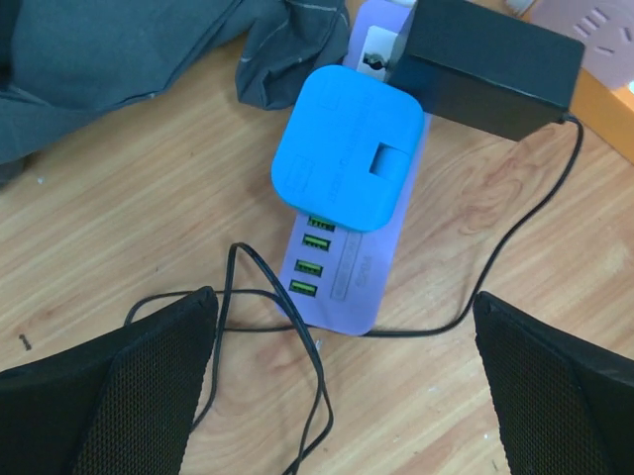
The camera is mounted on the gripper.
If I wanted my jaws lined up with the plug seen at (x=470, y=56), how far would I slide sideways? Measure in m. 0.047 right
How deep is the plug seen at (x=470, y=56) relative to the fingertips, in the gripper's pointing direction? Measure in m. Digits only. 0.077
Is the purple socket strip less than 0.03 metres from the gripper's fingertips? Nope.
